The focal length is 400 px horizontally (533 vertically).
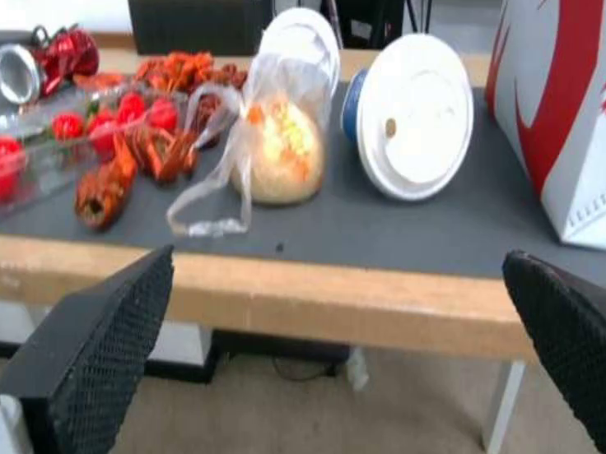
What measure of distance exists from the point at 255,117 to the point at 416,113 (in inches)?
4.54

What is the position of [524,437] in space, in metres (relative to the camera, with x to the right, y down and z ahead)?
(0.607, 0.434, 1.073)

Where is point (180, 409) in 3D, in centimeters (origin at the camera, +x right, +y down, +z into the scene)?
(-35.6, 39.9, 114.8)

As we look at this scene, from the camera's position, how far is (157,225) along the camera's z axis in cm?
28.4

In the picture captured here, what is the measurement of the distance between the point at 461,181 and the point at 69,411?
319 millimetres

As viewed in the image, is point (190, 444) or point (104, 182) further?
point (190, 444)

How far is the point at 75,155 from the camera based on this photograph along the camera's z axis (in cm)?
34.1

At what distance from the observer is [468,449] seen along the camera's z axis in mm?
1050

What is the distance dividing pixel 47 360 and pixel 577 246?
11.37 inches

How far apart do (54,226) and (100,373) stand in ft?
0.80

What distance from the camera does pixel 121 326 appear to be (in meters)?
0.09

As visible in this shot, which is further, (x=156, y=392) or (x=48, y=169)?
(x=156, y=392)

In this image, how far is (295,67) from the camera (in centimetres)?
29.9

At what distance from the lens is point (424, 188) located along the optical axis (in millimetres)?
301

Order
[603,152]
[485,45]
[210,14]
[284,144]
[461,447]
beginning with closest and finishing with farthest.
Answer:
[603,152] < [284,144] < [210,14] < [461,447] < [485,45]

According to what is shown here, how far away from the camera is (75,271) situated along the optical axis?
9.65 inches

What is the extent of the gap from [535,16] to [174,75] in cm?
38.6

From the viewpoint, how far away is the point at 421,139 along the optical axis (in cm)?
29.2

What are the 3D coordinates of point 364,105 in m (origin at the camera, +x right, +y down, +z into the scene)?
(0.044, -0.066, 0.290)

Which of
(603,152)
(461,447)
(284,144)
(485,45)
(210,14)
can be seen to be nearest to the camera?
(603,152)

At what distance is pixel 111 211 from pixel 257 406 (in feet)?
3.17

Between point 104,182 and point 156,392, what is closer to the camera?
point 104,182

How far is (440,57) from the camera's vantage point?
28.5cm
